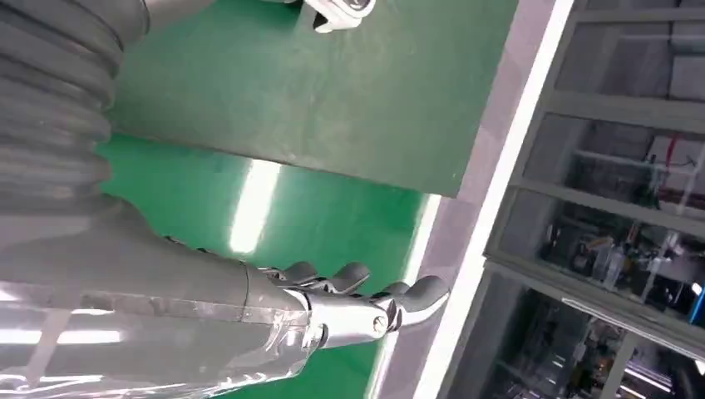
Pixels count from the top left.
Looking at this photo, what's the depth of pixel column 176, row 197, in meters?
0.346 meters

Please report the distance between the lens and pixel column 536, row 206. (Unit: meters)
2.518 meters

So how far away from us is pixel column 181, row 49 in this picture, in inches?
10.2 inches

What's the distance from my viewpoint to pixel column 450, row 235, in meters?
2.265 meters

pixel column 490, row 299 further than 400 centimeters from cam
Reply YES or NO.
NO

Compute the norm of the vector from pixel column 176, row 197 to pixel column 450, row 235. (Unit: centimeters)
208.2 centimeters

